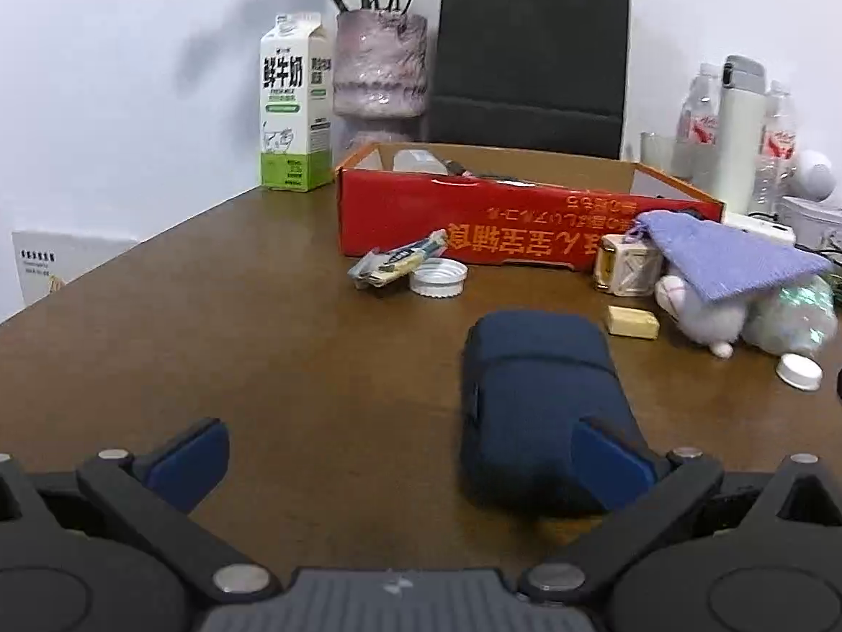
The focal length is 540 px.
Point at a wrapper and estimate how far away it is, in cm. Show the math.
Location: (400, 258)
Endpoints: (351, 278), (446, 246)
Apparent size = √((446 - 351)² + (278 - 246)²) = 100 px
True size ≈ 7.0 cm
Distance from the camera = focal length × true size / apparent size = 540 × 7.0 / 100 = 37.8 cm
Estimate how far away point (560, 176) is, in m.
0.615
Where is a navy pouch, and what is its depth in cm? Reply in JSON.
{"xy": [540, 391], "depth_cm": 20.2}
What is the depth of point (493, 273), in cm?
41.3
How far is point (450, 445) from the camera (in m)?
0.220
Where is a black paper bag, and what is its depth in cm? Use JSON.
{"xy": [533, 60], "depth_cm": 63.1}
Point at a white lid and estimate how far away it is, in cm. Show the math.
Location: (439, 279)
Endpoints: (411, 276), (464, 281)
Apparent size = √((464 - 411)² + (281 - 276)²) = 53 px
True size ≈ 3.7 cm
Distance from the camera = focal length × true size / apparent size = 540 × 3.7 / 53 = 37.7 cm
